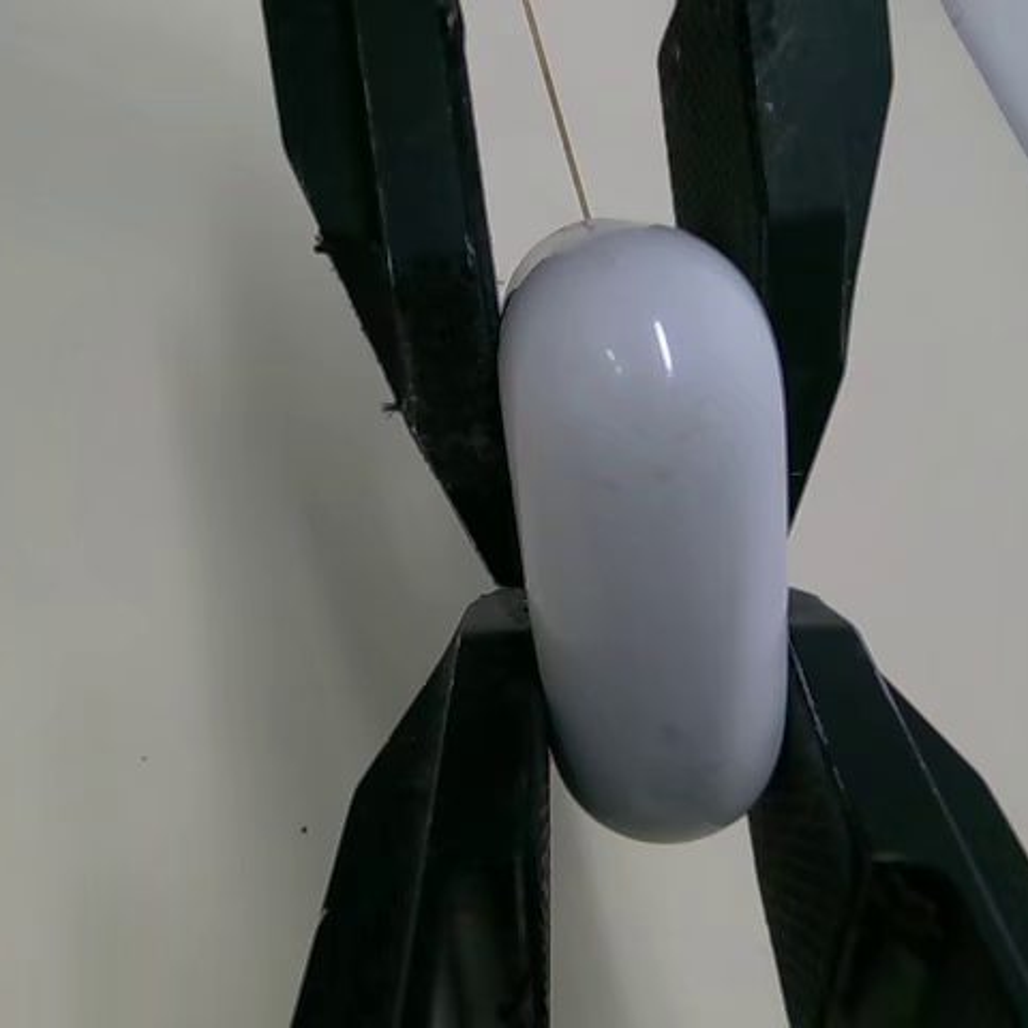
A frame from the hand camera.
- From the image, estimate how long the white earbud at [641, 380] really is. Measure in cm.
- About 4.9 cm, I think.
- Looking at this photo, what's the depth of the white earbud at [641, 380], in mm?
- It's about 58 mm away.
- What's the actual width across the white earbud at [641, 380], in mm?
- My estimate is 20 mm.
